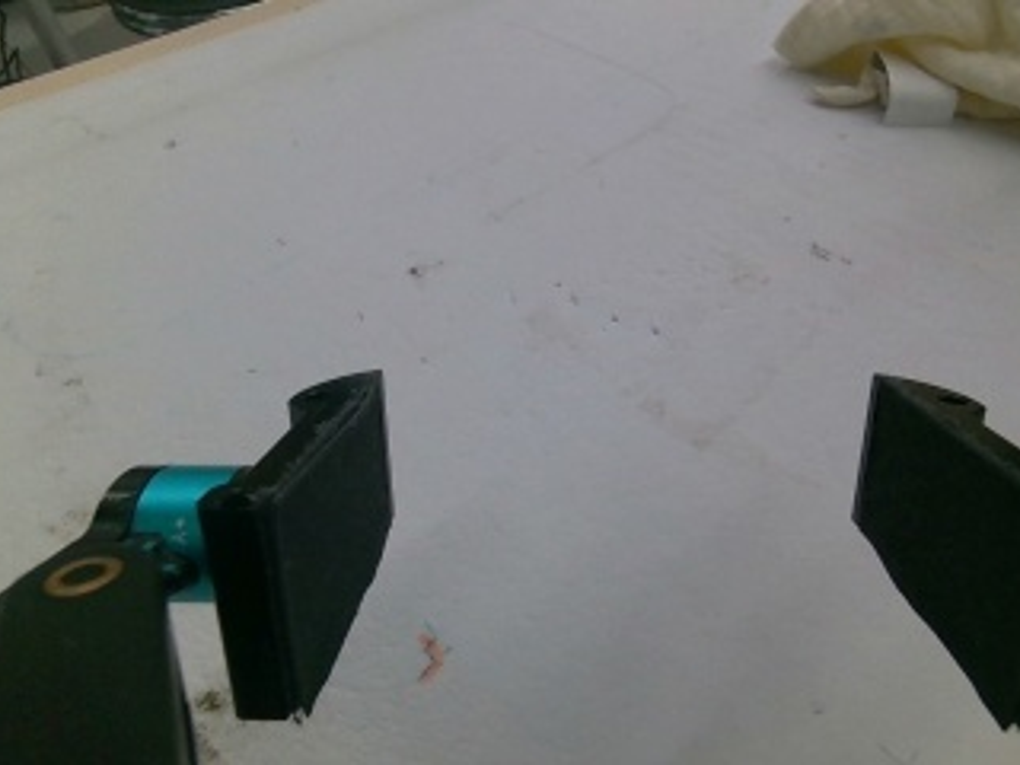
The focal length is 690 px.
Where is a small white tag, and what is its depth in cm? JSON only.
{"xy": [916, 97], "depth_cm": 30.5}
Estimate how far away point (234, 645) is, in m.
0.07
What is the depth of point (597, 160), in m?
0.30
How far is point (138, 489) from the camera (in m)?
0.08
